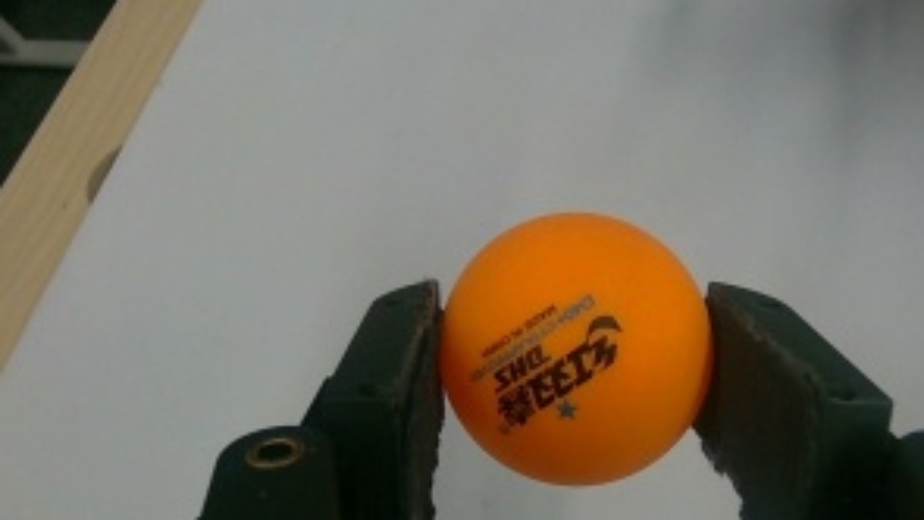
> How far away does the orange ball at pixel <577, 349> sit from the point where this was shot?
77 millimetres
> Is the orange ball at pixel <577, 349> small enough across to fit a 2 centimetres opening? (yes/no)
no
